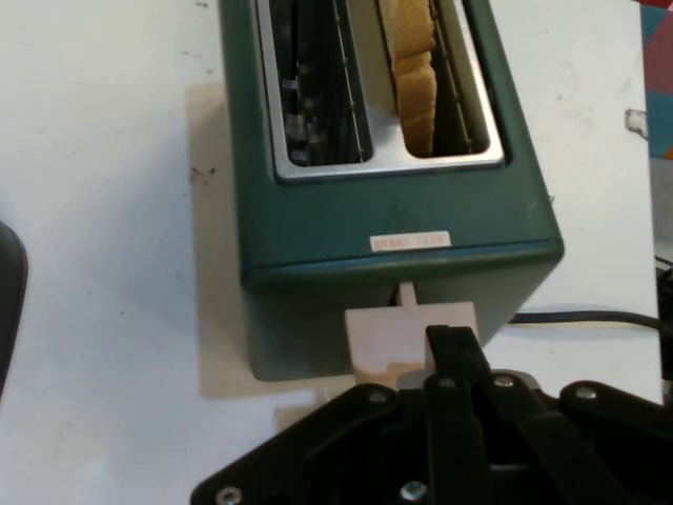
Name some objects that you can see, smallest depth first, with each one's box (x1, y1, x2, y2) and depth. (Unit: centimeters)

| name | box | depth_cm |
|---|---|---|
| bread slice | [379, 0, 436, 157] | 23.6 |
| green toaster | [221, 0, 563, 381] | 24.8 |
| black plastic object | [0, 222, 27, 395] | 38.6 |

